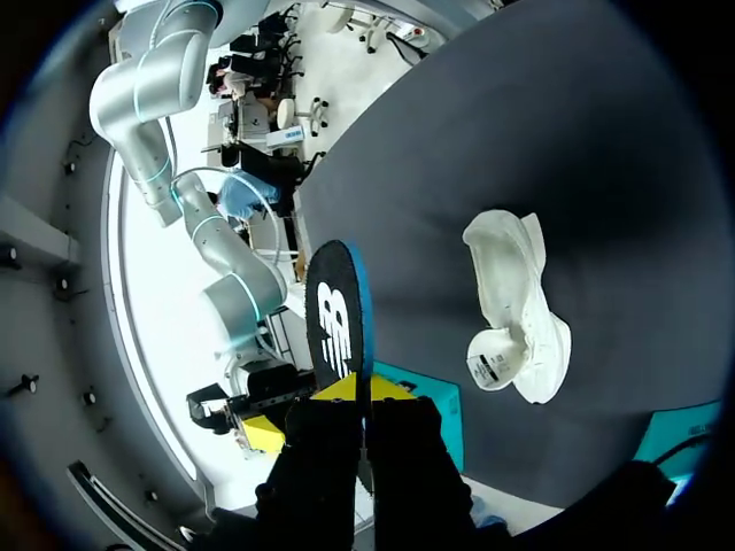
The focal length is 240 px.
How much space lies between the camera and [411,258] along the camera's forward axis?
493mm

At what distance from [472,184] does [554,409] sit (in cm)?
40.1

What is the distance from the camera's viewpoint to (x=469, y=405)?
435mm

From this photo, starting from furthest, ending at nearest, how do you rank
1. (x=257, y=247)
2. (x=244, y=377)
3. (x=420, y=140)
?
(x=257, y=247) > (x=420, y=140) > (x=244, y=377)

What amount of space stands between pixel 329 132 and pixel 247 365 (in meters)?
2.331

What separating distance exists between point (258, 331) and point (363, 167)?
438 mm

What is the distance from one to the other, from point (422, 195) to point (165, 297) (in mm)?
3093

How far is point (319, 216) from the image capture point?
79.2cm

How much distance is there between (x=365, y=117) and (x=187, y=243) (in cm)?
288.8

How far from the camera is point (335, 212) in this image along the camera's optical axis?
0.701m

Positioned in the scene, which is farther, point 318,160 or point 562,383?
point 318,160

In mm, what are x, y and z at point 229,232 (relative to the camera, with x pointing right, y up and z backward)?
(-277, 100, -431)

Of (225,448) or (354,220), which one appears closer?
(354,220)

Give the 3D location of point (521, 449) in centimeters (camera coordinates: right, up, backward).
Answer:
(31.5, -33.9, -32.3)

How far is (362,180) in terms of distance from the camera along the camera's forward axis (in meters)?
0.563

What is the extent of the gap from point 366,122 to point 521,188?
1.303ft

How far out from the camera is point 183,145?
231.5 centimetres

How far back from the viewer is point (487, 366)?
23.1cm

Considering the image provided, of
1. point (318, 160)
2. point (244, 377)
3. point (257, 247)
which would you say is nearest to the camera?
point (244, 377)

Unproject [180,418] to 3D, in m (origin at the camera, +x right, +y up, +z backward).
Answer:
(-2.407, -1.785, -2.086)

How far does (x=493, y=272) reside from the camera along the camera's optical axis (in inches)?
10.83

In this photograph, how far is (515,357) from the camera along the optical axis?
24.5cm

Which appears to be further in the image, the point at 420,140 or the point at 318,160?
the point at 318,160
